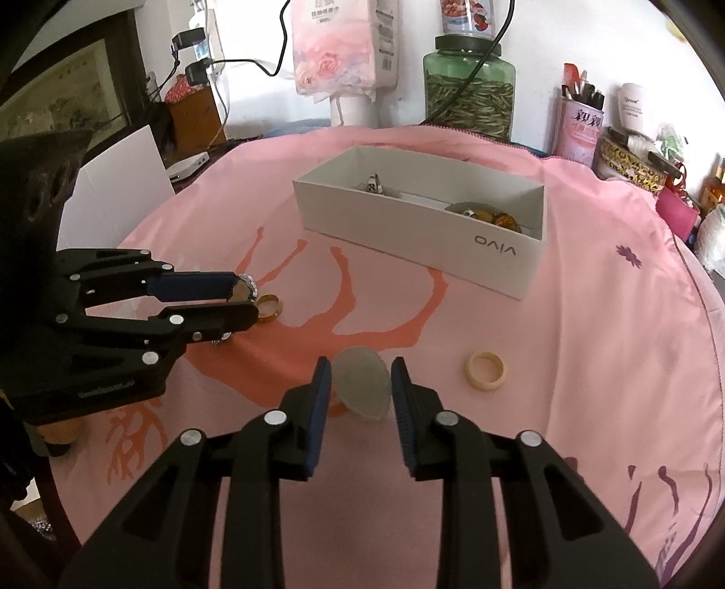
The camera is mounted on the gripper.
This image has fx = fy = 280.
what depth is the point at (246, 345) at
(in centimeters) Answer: 15.7cm.
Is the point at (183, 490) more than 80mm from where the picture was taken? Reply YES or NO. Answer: NO.
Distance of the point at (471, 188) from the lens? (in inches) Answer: 8.4in, roughly.
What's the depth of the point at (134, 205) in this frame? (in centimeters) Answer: It's 27.7cm away.
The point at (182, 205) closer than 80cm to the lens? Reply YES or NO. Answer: YES.
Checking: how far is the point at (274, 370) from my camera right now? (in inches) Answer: Its depth is about 5.7in.
